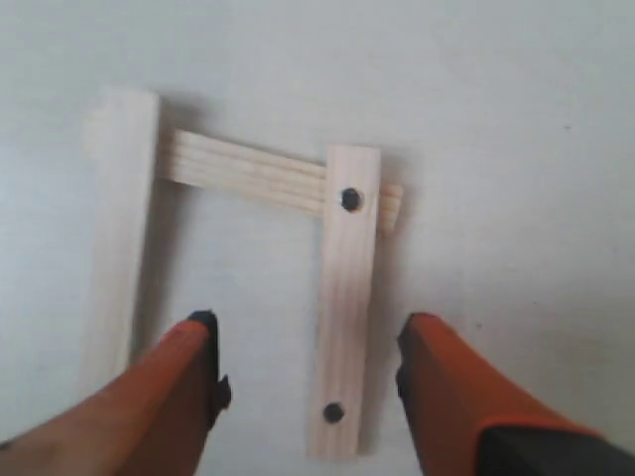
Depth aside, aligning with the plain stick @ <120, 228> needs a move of 6.5 centimeters left and 1.0 centimeters up.
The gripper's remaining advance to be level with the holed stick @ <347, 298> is 4.6 centimeters.
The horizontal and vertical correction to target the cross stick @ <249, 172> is 2.2 centimeters left and 2.7 centimeters up.
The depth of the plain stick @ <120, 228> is 16.7 centimeters.
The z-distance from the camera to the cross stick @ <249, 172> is 17.1 centimeters.
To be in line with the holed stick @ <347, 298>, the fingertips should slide 1.2 centimeters right.
